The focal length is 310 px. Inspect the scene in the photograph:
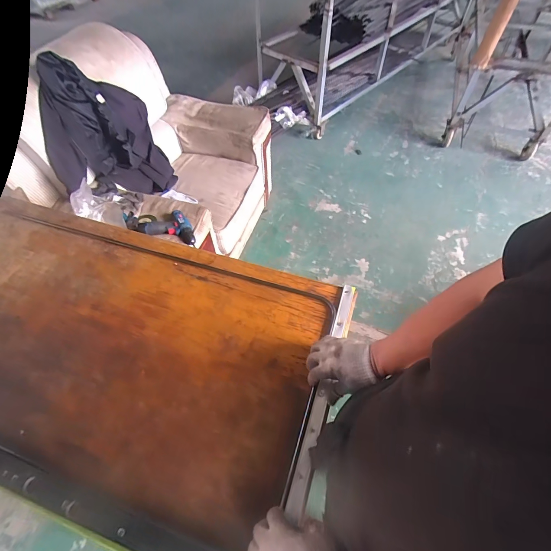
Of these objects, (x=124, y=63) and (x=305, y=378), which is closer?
(x=305, y=378)

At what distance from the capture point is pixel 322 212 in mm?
2058

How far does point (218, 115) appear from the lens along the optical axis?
182.4cm

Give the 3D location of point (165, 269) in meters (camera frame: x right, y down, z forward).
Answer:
(-0.305, -0.017, 0.868)

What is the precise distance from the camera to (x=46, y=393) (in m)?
0.690

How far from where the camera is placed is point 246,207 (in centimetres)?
175.1

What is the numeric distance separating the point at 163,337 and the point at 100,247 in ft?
1.226

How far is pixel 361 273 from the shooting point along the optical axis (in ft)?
5.822

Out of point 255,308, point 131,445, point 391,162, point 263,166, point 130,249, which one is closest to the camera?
point 131,445

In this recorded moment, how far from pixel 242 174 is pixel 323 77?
115.1 centimetres

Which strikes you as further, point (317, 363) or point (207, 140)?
point (207, 140)

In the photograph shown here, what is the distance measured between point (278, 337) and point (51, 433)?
1.675ft

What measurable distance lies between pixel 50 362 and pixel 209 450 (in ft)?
1.406

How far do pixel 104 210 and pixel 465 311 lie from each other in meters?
1.275

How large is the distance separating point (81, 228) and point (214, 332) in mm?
562

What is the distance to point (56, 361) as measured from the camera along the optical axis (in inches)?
28.73

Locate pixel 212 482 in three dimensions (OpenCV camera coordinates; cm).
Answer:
(-12.0, 39.5, 59.9)

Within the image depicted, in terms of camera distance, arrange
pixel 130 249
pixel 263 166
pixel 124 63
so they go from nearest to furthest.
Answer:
pixel 130 249 < pixel 124 63 < pixel 263 166

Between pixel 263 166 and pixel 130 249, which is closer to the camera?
pixel 130 249

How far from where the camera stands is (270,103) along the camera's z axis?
7.653 ft

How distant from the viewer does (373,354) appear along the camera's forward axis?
0.589 m

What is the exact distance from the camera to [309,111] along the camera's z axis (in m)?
2.429

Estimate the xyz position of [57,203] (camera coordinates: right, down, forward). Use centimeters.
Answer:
(-92.6, -30.7, 133.4)
